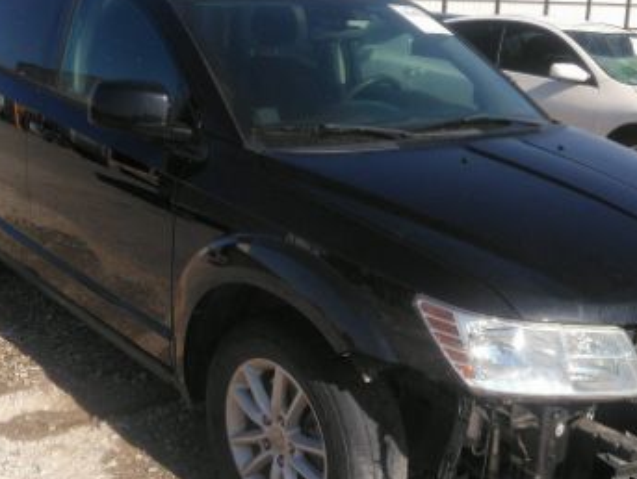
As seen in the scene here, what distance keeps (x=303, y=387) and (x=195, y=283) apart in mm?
572

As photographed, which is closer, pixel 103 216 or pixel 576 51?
pixel 103 216

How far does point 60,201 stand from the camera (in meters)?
3.76

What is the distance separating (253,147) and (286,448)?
957 millimetres

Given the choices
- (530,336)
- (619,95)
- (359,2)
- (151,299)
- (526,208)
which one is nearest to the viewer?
(530,336)

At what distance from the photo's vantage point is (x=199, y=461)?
3.44 m

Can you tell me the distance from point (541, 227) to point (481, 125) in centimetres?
96

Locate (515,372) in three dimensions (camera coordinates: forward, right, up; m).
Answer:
(2.27, 0.50, -0.33)

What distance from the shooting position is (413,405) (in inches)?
96.6

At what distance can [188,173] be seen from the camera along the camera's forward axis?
2992mm

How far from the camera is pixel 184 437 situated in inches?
142

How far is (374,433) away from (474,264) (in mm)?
557

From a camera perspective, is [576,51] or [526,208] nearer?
[526,208]

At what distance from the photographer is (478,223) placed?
8.37 ft

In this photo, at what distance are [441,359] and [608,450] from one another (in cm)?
49

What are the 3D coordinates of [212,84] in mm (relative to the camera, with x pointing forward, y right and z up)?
(3041, -366, 537)

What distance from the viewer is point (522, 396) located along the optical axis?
2.26 metres

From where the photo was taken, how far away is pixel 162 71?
321 centimetres

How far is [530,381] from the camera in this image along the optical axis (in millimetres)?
2274

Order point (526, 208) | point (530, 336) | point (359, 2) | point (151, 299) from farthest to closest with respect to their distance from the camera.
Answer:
point (359, 2) > point (151, 299) > point (526, 208) > point (530, 336)

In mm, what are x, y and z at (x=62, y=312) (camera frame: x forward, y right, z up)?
(4780, -1376, -392)

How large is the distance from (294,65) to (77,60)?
101 centimetres
